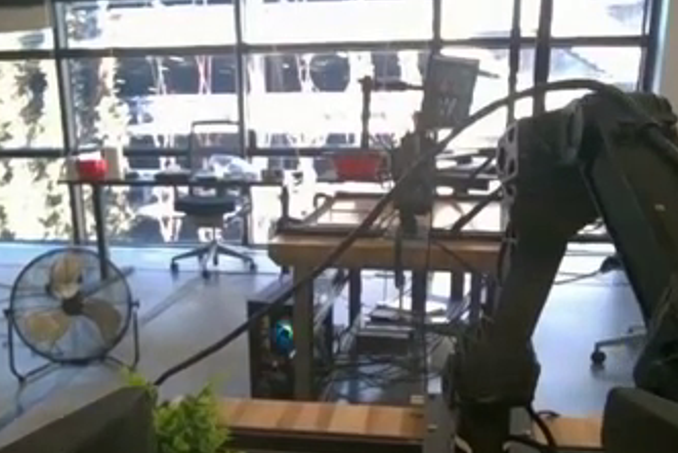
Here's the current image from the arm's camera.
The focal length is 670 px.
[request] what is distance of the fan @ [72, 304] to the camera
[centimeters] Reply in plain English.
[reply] The camera is separated from the fan @ [72, 304] by 313.1 cm.
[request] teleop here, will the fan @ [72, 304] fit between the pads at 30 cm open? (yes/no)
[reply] no
